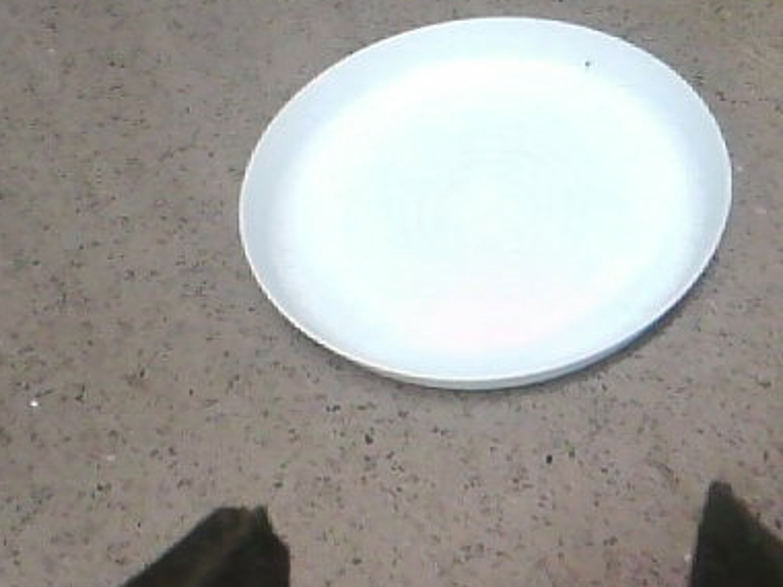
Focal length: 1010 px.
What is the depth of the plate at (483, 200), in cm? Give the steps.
True size ≈ 18.1 cm
Opposite edges: (241, 230), (730, 176)
Apparent size = √((730 - 241)² + (230 - 176)²) = 492 px
Distance from the camera = focal length · true size / apparent size = 1010 · 18.1 / 492 = 37.2 cm
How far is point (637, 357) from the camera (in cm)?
34.8
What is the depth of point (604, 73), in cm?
41.8
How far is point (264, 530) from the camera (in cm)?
11.3
